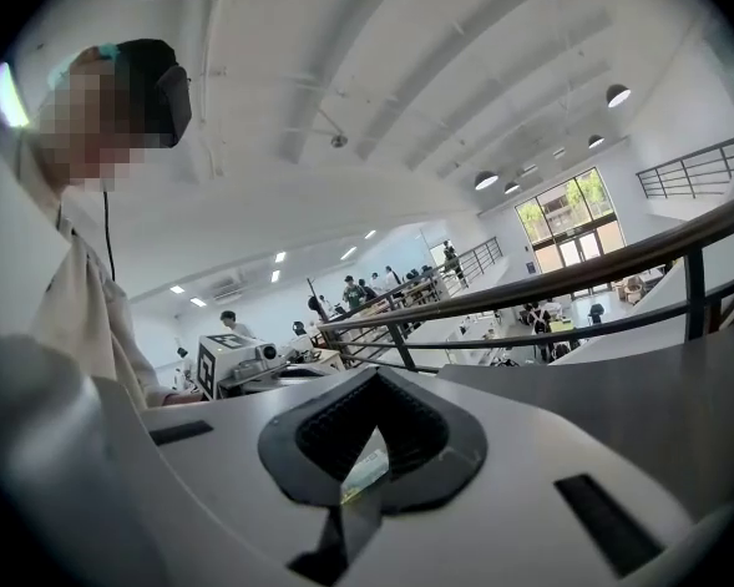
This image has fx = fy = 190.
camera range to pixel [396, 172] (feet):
13
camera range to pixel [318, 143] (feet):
8
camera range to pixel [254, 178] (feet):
8
